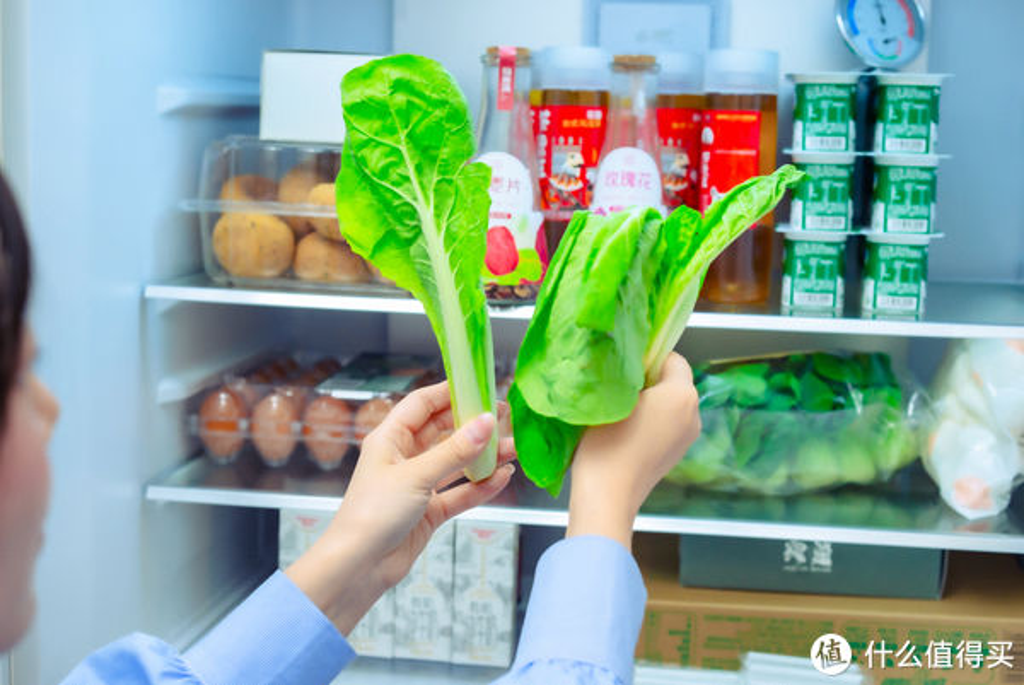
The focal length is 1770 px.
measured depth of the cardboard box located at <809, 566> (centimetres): 143.5
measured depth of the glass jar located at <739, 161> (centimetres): 137.4
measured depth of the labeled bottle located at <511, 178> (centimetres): 134.7
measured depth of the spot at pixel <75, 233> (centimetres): 126.0
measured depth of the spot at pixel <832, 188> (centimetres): 136.3
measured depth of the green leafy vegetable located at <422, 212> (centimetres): 97.3
